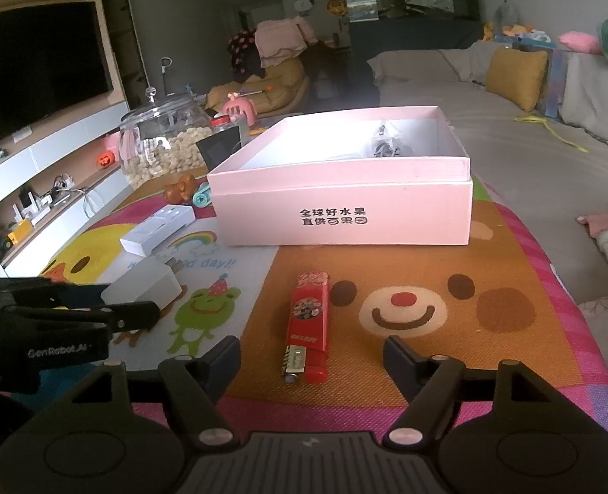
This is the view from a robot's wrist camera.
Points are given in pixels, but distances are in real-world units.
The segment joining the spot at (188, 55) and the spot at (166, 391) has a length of 4076 mm.
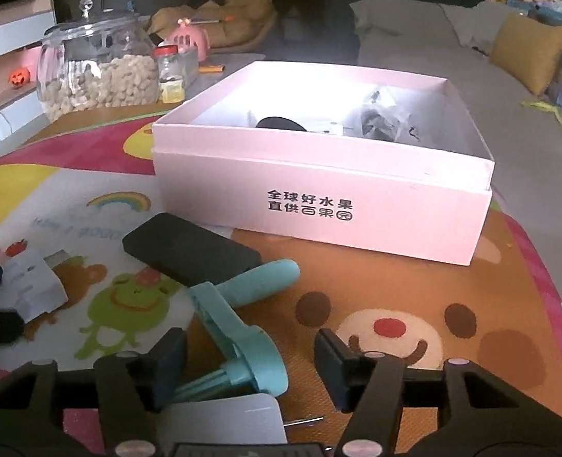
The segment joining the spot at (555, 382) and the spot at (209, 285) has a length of 176 mm.
